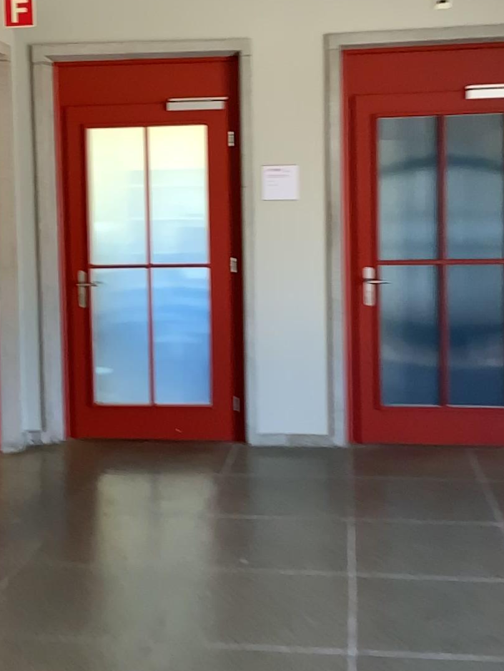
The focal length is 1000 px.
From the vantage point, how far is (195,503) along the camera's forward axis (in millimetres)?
4940

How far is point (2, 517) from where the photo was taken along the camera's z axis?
188 inches

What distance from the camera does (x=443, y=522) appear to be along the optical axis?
4622mm

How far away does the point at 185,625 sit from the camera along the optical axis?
11.9 feet

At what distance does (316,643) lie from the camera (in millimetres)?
3467

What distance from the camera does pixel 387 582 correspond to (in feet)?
13.0
